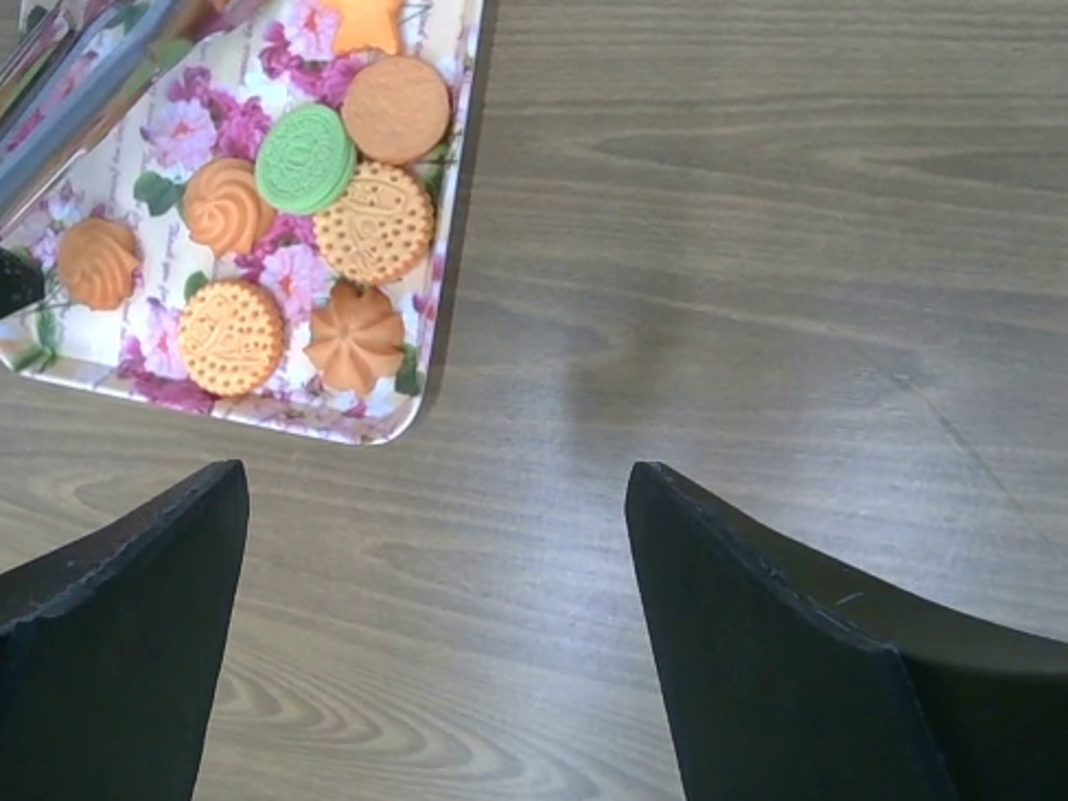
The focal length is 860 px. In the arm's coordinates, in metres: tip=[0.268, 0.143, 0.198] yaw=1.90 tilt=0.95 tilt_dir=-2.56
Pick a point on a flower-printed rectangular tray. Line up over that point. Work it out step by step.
Flower-printed rectangular tray: at (213, 108)
Where the gripper would land: (592, 440)
Error right in the image ≈ -0.156 m
Error up in the image ≈ 0.139 m
Image right, in the arm's axes = (cos(yaw), sin(yaw)) = (cos(1.90), sin(1.90)) = (-0.323, 0.946)
Image up, in the arm's axes = (-sin(yaw), cos(yaw)) = (-0.946, -0.323)
Move = error right × image right + error up × image up = -0.156 × (-0.323, 0.946) + 0.139 × (-0.946, -0.323) = (-0.081, -0.192) m
New position = tip + move = (0.268, 0.143) + (-0.081, -0.192) = (0.187, -0.049) m
Distance to move = √((-0.081)² + (-0.192)²) = 0.208 m
Lined up before moving (within 0.02 m)? 0.208 ≥ 0.02, so no
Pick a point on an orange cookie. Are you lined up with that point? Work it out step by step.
Orange cookie: at (233, 322)
Where the gripper would land: (592, 440)
Error right in the image ≈ -0.144 m
Error up in the image ≈ 0.047 m
Image right, in the arm's axes = (cos(yaw), sin(yaw)) = (cos(1.90), sin(1.90)) = (-0.323, 0.946)
Image up, in the arm's axes = (-sin(yaw), cos(yaw)) = (-0.946, -0.323)
Move = error right × image right + error up × image up = -0.144 × (-0.323, 0.946) + 0.047 × (-0.946, -0.323) = (0.002, -0.151) m
New position = tip + move = (0.268, 0.143) + (0.002, -0.151) = (0.270, -0.008) m
Distance to move = √(0.002² + (-0.151)²) = 0.151 m
Lined up (within 0.02 m)? 0.151 ≥ 0.02, so no
